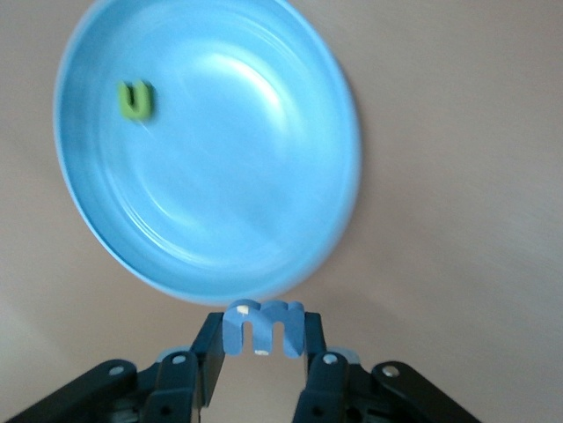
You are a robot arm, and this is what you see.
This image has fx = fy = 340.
Prompt: what is distance of the spot at (480, 17) to the camera
Use cm.
Response: Approx. 17.4cm.

Prompt: Quick one: depth of the spot at (286, 296), in cm?
Response: Approx. 24.6cm.

Prompt: Which one is more in the foreground, the spot at (138, 381) or the spot at (529, 150)?
Response: The spot at (138, 381).

